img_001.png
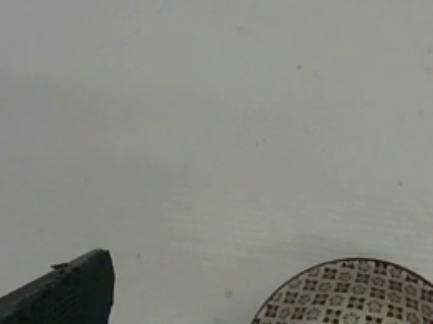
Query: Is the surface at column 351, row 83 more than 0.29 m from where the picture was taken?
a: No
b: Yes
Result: b
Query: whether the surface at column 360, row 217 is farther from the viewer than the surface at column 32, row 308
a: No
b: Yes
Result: b
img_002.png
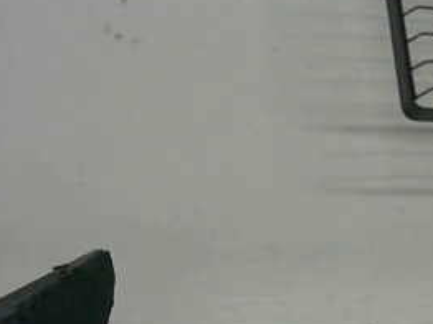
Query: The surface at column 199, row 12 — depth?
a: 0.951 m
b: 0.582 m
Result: b
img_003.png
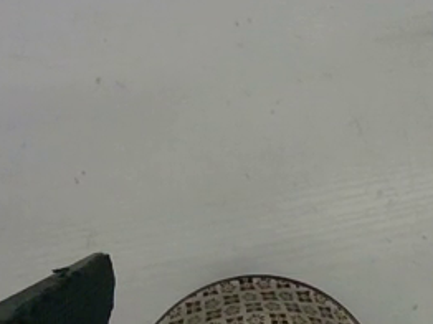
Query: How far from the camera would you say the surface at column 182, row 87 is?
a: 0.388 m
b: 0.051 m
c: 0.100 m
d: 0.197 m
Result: a
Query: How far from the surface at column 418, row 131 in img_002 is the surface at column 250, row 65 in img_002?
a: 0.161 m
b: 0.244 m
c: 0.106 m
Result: a
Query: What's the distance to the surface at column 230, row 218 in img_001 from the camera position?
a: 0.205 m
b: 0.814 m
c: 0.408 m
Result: c
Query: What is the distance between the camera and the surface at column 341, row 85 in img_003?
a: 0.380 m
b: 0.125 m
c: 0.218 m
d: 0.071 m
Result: a
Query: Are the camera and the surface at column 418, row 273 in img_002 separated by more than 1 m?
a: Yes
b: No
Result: b
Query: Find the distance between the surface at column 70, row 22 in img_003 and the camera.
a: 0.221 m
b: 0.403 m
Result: b
